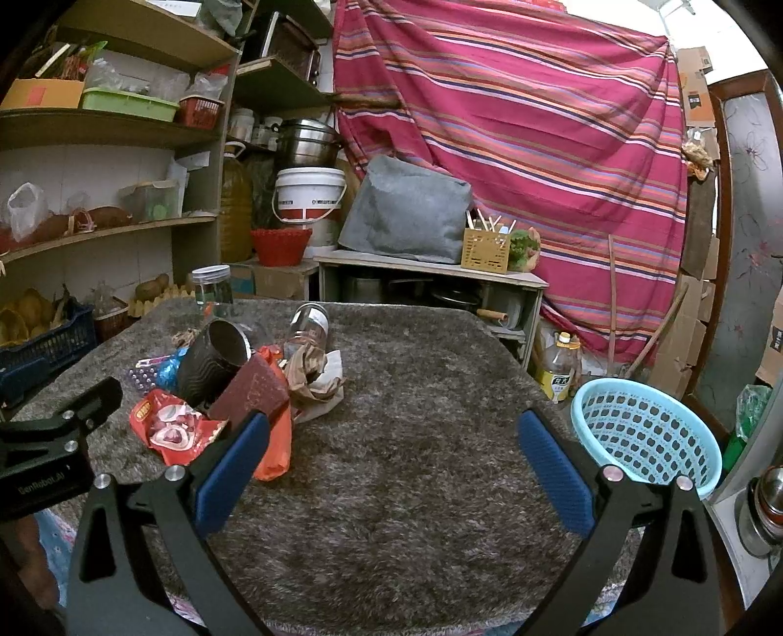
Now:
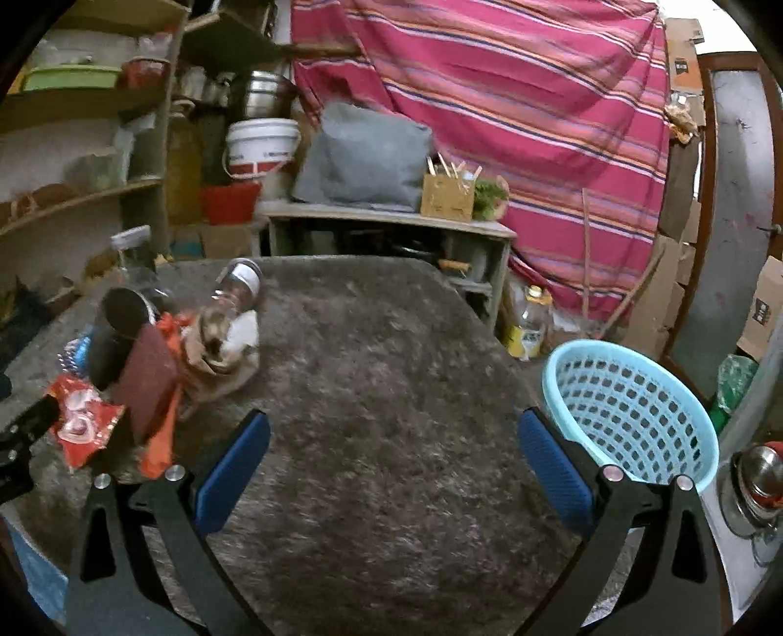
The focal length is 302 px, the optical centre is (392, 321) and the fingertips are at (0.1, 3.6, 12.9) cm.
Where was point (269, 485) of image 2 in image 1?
[365, 485]
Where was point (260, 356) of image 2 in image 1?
[343, 388]
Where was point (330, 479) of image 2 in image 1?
[413, 480]
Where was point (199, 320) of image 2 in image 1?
[302, 355]
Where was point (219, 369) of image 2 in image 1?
[319, 395]
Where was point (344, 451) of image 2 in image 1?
[422, 460]
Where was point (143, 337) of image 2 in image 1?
[250, 364]
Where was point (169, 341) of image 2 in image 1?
[272, 369]
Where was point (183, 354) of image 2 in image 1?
[286, 381]
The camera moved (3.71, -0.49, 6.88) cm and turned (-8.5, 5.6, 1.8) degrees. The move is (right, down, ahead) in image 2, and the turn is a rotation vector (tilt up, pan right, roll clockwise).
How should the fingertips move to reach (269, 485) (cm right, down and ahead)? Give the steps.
Same point in image 1: (365, 485)
Lens distortion: too large to triangulate
Depth ≈ 15.7 cm
Right of the camera ≈ -7.7 cm
Down from the camera ≈ 10.2 cm
From the fingertips = (right, down, depth) - fingertips = (-7.7, 10.2, 15.7) - (0.1, 3.6, 12.9) = (-7.8, 6.6, 2.8) cm
Between the fingers? no
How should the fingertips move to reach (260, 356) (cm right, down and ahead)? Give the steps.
Same point in image 1: (343, 388)
Lens distortion: too large to triangulate
Depth ≈ 27.8 cm
Right of the camera ≈ -13.1 cm
Down from the camera ≈ 3.5 cm
From the fingertips = (right, down, depth) - fingertips = (-13.1, 3.5, 27.8) - (0.1, 3.6, 12.9) = (-13.2, -0.1, 14.9) cm
Between the fingers? no
